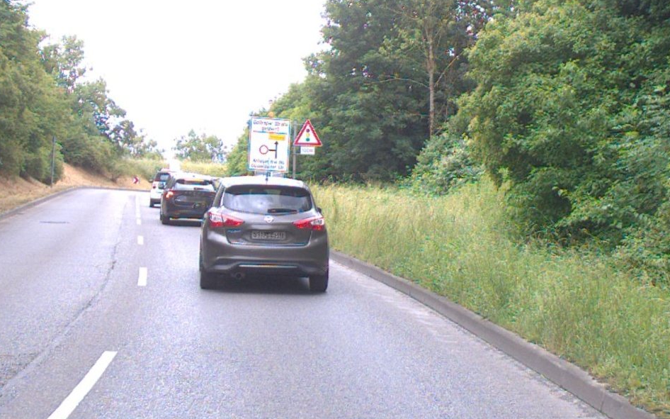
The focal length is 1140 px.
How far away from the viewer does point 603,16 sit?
1782cm

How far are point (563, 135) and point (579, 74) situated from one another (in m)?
0.89

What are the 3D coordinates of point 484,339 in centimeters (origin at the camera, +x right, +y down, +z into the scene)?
(151, 124, 1149)

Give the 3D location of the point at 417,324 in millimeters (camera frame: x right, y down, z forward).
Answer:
(923, 1219, 12764)

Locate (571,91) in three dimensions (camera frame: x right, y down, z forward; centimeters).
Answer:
(348, -166, 1670)

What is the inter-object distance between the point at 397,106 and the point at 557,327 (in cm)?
4492

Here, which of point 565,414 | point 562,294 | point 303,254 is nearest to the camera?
point 565,414

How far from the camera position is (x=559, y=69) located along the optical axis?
17879 millimetres

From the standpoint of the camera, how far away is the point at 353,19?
178ft

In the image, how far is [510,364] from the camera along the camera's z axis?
9.98 metres

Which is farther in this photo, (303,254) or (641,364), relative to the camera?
(303,254)

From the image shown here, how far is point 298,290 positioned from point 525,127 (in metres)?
4.39

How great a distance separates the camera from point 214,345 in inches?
422

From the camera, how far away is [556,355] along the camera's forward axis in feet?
31.1

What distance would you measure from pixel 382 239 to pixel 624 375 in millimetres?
11788

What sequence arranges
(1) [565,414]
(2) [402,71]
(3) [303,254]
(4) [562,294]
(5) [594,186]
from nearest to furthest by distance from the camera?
(1) [565,414] → (4) [562,294] → (3) [303,254] → (5) [594,186] → (2) [402,71]

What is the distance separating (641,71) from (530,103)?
1.82m

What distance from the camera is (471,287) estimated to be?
1358 cm

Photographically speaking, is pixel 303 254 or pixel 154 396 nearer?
pixel 154 396

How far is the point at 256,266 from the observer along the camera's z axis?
49.7ft

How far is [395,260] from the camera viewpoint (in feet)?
59.1

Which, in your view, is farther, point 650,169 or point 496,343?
point 650,169

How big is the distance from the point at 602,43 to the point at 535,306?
7.77 metres
